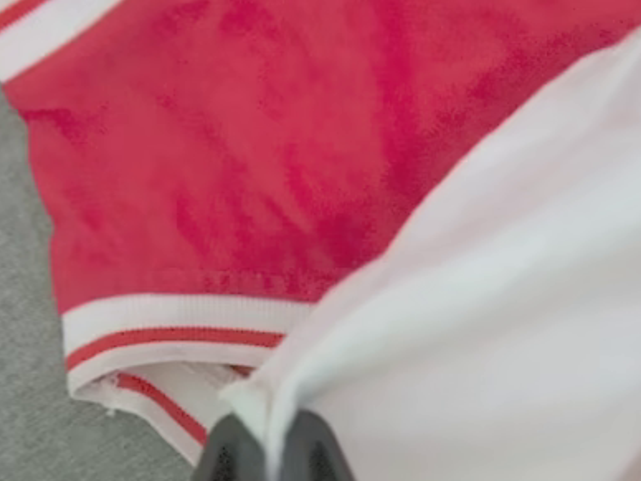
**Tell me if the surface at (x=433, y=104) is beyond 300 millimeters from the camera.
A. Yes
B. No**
B

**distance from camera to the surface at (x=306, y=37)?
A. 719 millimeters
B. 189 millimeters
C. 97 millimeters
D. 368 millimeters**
B

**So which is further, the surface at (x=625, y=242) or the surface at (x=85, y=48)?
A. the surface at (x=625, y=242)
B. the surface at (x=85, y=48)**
B

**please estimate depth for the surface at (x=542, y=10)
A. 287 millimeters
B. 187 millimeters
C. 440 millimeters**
B

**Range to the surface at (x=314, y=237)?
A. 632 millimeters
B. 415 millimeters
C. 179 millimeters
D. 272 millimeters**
C

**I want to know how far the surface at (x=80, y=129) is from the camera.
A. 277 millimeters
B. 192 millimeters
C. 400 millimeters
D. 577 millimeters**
B

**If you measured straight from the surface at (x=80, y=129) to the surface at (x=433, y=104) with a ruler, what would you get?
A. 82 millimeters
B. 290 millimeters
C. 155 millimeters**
A

